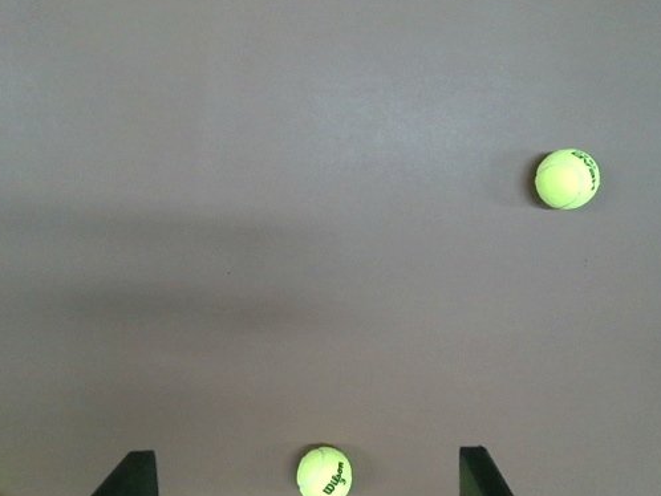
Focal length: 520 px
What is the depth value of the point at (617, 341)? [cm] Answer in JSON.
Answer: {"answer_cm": 64.1}
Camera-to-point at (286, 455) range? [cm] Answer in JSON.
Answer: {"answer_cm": 65.3}
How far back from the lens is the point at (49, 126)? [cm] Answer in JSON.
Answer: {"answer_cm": 58.0}
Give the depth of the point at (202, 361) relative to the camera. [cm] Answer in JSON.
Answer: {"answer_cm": 63.0}
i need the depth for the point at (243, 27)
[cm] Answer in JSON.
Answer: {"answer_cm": 56.9}
